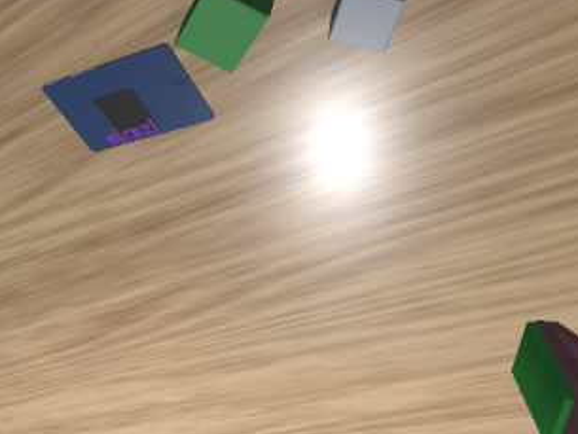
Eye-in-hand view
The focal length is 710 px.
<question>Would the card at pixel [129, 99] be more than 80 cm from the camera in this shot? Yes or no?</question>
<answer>No.</answer>
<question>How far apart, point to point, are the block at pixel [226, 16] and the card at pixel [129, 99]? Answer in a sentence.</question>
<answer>I'd say 9.8 cm.</answer>
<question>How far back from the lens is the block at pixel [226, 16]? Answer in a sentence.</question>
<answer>The depth is 30.3 cm.</answer>
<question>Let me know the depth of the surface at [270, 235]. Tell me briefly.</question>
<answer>Somewhere near 45.2 cm.</answer>
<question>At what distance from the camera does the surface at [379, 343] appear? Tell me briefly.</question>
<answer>Roughly 52.7 cm from the viewpoint.</answer>
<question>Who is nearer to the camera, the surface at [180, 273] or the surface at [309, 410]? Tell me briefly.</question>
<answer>the surface at [180, 273]</answer>
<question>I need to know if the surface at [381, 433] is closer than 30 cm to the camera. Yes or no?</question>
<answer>No.</answer>
